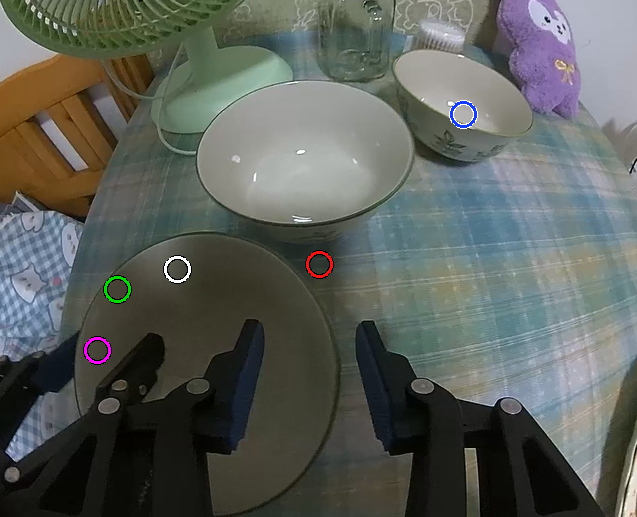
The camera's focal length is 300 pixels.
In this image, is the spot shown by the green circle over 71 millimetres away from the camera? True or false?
true

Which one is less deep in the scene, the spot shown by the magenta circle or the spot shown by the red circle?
the spot shown by the magenta circle

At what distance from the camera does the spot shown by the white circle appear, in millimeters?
138 millimetres

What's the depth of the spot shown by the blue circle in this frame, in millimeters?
240 millimetres

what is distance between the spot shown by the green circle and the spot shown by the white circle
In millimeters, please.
35 millimetres

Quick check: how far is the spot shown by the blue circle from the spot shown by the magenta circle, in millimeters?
332 millimetres

